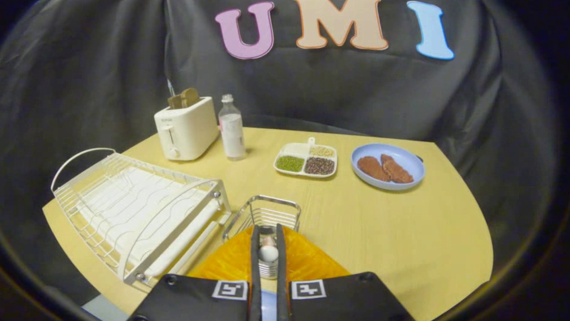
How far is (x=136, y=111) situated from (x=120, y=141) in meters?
0.203

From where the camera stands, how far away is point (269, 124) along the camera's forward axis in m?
0.915

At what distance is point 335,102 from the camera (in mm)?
755

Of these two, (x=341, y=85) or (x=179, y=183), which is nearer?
(x=179, y=183)

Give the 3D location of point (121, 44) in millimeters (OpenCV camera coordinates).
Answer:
(-827, -677, 566)

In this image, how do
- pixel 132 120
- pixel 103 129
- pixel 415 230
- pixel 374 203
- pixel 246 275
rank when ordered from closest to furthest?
pixel 246 275, pixel 415 230, pixel 374 203, pixel 103 129, pixel 132 120

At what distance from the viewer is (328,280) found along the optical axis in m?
0.069

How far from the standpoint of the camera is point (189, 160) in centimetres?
54.6

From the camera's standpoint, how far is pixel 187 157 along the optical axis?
534 mm

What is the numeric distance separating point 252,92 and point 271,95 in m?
0.095

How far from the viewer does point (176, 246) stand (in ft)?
0.833

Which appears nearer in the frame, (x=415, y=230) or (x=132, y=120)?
(x=415, y=230)

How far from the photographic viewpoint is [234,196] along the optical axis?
427mm

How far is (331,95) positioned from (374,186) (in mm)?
493

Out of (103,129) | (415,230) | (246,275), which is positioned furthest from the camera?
(103,129)

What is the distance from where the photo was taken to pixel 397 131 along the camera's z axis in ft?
2.325

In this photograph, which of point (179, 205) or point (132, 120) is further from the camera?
point (132, 120)

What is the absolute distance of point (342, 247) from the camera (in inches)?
11.61

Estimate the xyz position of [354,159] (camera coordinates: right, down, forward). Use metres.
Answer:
(0.183, -0.001, 0.497)

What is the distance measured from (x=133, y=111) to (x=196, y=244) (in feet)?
3.096

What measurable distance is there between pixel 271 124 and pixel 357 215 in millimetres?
676

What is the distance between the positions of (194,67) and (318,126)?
0.729m

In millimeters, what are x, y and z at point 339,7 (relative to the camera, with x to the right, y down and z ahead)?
(232, -666, 519)
